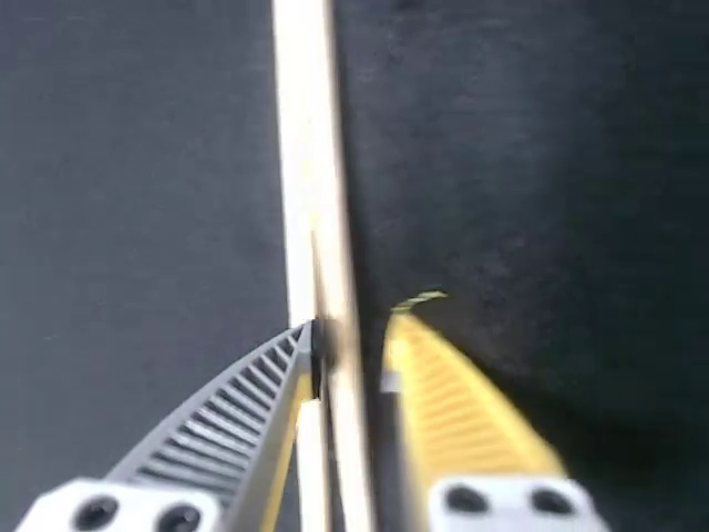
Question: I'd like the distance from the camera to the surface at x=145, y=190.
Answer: Its depth is about 6.0 in.

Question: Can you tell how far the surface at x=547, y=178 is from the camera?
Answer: 4.8 in from the camera.

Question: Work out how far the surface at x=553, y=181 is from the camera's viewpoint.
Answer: Maybe 4.8 in.

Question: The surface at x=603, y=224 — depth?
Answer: Approximately 4.7 in.

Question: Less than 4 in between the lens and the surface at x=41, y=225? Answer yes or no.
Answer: no

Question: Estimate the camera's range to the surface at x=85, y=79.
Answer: I'd say 5.9 in.

